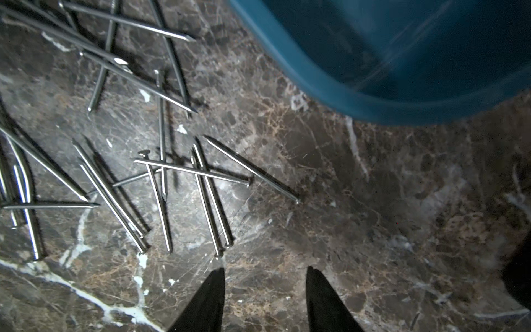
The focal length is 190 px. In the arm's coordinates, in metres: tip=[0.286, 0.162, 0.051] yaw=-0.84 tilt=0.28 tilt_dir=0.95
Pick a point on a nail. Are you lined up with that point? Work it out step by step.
Nail: at (271, 181)
Where the gripper would land: (267, 234)
Offset right in the image ~ 0.003 m
Offset up in the image ~ 0.038 m
Image right, in the arm's axes = (cos(yaw), sin(yaw)) = (cos(-0.84), sin(-0.84)) = (0.667, -0.745)
Image up, in the arm's axes = (-sin(yaw), cos(yaw)) = (0.745, 0.667)
Move = offset right * image right + offset up * image up = 0.003 * (0.667, -0.745) + 0.038 * (0.745, 0.667) = (0.030, 0.023) m
Goal = tip + move = (0.286, 0.162) + (0.030, 0.023) = (0.316, 0.185) m
Distance to move = sqrt(0.030**2 + 0.023**2) = 0.038 m
Lined up (within 0.02 m)? 0.038 >= 0.02, so no
